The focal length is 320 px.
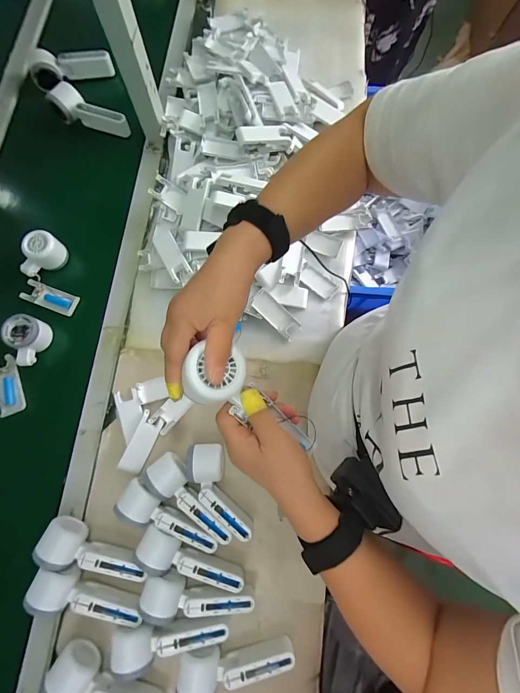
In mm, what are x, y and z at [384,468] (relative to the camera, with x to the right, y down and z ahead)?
(97, 95, 252)

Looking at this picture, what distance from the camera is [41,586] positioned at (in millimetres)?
456

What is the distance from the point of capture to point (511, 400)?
0.601 feet

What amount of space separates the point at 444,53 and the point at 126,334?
1993 mm

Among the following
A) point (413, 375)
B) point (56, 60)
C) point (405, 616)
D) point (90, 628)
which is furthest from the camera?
point (56, 60)

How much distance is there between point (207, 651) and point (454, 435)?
50.1 centimetres

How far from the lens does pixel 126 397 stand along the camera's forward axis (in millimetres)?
564

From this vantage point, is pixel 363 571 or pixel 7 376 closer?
pixel 363 571

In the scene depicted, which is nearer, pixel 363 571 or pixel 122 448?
pixel 363 571

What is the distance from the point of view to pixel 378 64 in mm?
895

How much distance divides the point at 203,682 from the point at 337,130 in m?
0.710

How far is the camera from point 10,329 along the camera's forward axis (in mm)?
538

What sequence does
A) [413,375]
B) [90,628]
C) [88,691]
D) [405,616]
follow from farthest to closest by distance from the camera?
[90,628] > [88,691] > [405,616] > [413,375]

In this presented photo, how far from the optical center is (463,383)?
0.205m

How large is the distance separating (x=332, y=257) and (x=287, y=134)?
0.249 m

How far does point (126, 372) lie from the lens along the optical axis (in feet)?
1.883

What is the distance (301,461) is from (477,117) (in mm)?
296

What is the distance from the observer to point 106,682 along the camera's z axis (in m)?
0.456

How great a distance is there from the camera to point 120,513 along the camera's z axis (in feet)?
1.593

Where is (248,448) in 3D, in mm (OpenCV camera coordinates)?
(-11, 93, 295)

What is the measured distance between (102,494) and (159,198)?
20.48 inches

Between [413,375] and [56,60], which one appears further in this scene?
[56,60]

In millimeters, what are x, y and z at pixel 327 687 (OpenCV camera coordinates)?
(121, 611, 580)
